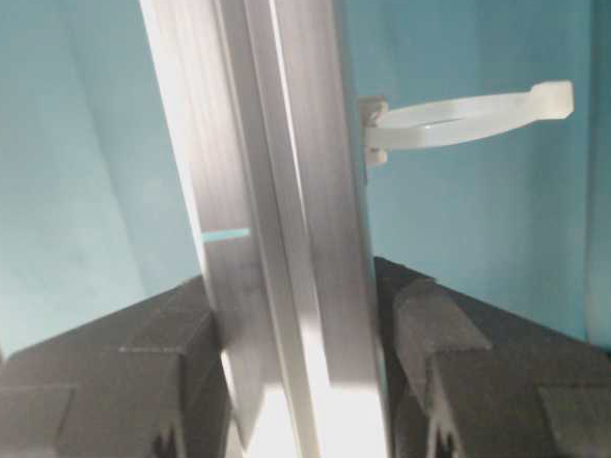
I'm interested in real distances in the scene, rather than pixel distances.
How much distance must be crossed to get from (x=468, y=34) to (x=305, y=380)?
36.6cm

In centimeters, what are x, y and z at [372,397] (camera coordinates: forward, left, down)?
(12.7, -1.3, 3.2)

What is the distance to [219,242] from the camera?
0.385ft

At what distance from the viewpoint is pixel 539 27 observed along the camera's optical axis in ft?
1.434

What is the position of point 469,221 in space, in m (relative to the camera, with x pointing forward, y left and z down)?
(0.490, -0.119, -0.006)

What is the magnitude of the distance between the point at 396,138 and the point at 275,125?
5.3 cm

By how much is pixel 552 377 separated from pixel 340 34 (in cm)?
6.1

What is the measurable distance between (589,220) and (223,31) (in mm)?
439

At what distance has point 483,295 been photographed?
1.690ft

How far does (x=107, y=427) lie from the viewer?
7.8 cm

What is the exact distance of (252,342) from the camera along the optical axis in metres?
0.124

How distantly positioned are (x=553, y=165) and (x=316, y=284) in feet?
1.293

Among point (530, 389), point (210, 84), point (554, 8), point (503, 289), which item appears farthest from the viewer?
point (503, 289)

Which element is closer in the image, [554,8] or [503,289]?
[554,8]

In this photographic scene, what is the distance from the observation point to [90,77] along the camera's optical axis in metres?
0.459

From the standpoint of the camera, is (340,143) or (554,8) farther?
(554,8)

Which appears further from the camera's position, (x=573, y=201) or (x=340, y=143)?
(x=573, y=201)

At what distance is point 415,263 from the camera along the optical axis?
0.507m

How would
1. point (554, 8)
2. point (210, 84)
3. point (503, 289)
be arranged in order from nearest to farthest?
1. point (210, 84)
2. point (554, 8)
3. point (503, 289)

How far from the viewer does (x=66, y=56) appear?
1.487 feet

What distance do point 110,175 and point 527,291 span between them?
1.057 feet

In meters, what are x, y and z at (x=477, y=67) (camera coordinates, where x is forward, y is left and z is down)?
(0.449, -0.114, -0.107)

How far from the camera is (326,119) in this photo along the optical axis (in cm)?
11.1
